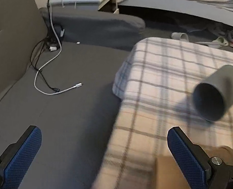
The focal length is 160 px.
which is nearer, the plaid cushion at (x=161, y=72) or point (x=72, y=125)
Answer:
plaid cushion at (x=161, y=72)
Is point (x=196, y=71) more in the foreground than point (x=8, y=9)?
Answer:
yes
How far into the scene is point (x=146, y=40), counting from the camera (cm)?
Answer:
40
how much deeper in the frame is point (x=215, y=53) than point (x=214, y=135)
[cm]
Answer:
14
